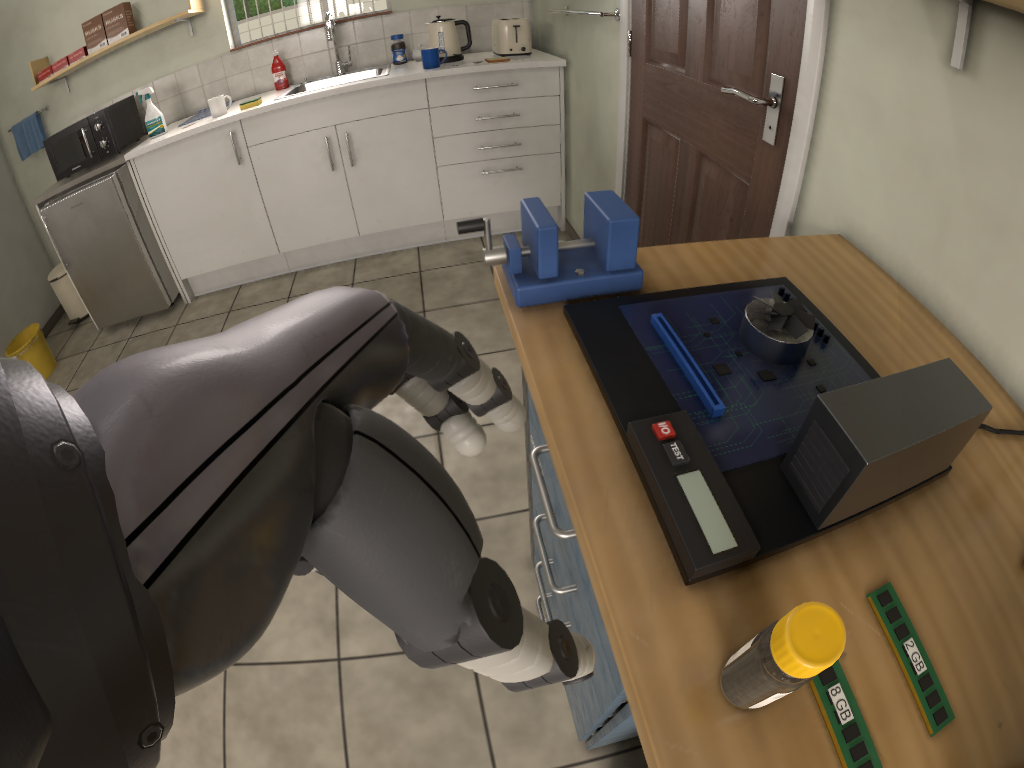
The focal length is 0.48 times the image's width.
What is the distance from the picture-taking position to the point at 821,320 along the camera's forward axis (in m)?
0.52

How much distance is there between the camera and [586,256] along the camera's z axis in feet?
1.97

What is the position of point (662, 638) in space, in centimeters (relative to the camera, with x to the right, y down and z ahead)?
(10.3, 17.4, 29.8)

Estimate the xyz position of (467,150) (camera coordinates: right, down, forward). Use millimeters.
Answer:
(-207, -1086, 2128)

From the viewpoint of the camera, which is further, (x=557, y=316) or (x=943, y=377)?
(x=557, y=316)

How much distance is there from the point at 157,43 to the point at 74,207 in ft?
3.31

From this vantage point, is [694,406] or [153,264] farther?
[153,264]

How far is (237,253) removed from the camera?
219.9 cm

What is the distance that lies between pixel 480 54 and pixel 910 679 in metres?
2.78

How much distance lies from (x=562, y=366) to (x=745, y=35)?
895 millimetres

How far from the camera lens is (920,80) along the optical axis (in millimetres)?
439

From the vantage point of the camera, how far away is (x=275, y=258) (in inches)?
92.12

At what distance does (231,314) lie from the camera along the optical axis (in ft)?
7.13

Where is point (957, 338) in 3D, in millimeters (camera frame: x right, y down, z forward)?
(636, -65, 504)

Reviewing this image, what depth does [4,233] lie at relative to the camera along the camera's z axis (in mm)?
1829

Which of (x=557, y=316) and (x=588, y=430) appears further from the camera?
(x=557, y=316)

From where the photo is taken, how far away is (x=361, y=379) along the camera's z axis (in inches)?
3.65

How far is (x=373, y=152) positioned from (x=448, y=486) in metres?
2.31

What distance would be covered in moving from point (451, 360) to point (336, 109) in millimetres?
2214

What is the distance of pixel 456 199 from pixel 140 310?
72.37 inches

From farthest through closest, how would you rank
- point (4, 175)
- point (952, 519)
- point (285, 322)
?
point (4, 175)
point (952, 519)
point (285, 322)

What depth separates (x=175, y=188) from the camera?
187.5 cm

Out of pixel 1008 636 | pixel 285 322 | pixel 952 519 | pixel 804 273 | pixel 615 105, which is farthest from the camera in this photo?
pixel 615 105
